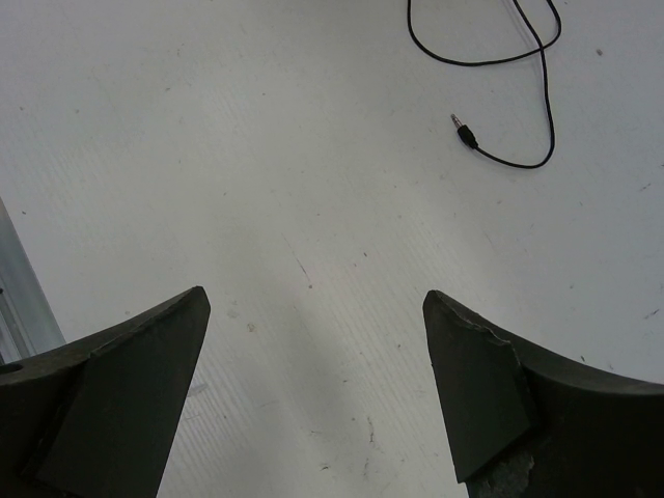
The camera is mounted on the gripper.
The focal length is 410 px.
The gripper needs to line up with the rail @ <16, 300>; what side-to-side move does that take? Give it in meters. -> 0.199 meters to the left.
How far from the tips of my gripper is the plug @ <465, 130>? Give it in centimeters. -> About 22.7 centimeters straight-line.
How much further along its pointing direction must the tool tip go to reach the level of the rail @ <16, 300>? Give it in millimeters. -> That'd be 59 millimeters.
